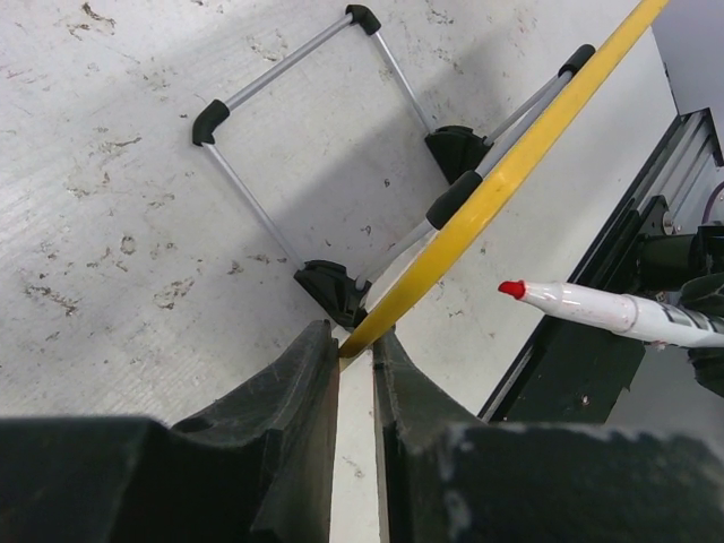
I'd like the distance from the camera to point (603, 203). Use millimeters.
516 mm

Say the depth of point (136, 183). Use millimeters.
241 mm

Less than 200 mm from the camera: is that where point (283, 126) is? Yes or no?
no

